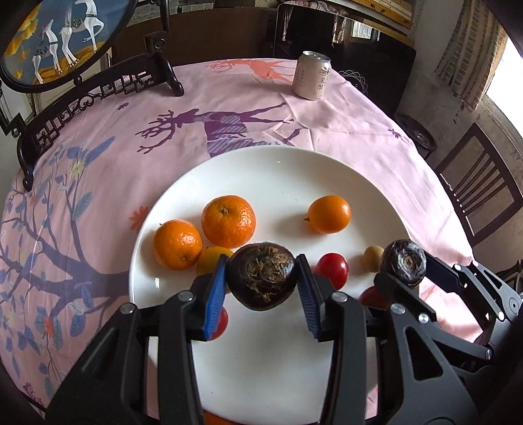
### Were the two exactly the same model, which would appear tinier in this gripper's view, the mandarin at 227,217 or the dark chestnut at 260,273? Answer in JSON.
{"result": "the mandarin"}

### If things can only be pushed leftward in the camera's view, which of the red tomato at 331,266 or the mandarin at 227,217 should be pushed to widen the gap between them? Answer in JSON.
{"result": "the mandarin"}

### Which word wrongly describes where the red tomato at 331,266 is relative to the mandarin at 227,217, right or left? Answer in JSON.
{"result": "left"}

